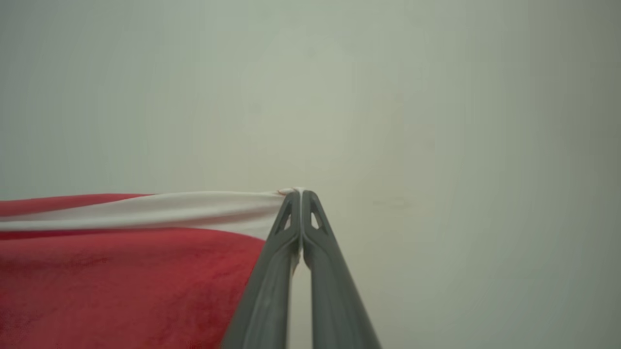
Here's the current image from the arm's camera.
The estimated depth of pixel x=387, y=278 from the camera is 472 mm.
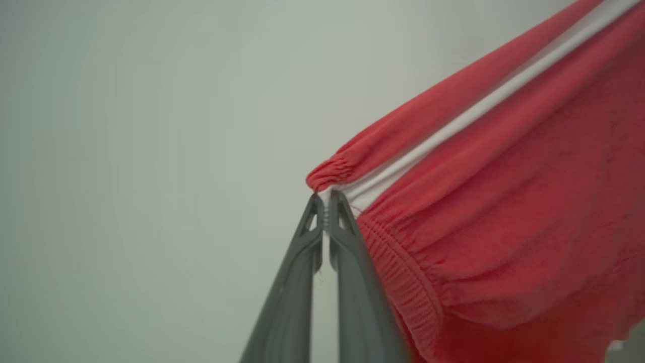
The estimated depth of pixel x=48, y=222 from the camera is 326 mm.
